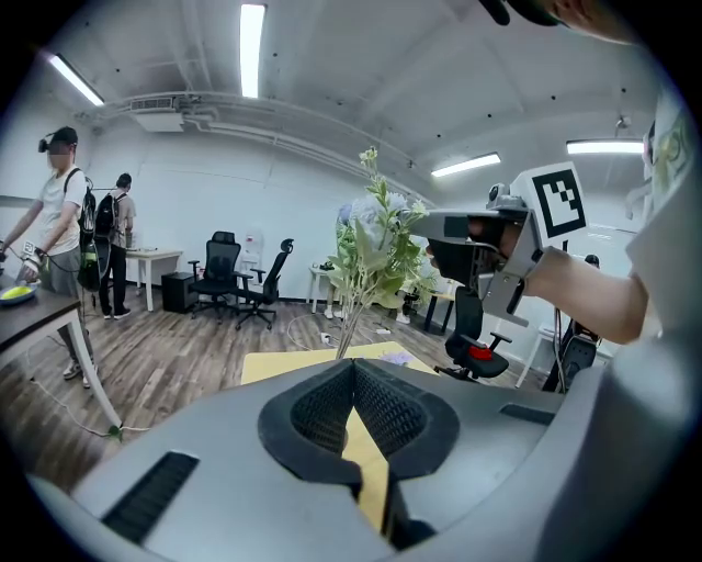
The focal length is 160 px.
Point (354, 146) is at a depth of 3.23 metres.
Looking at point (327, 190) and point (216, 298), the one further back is point (327, 190).
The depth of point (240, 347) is 1.61 metres.
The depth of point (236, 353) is 1.48 metres.
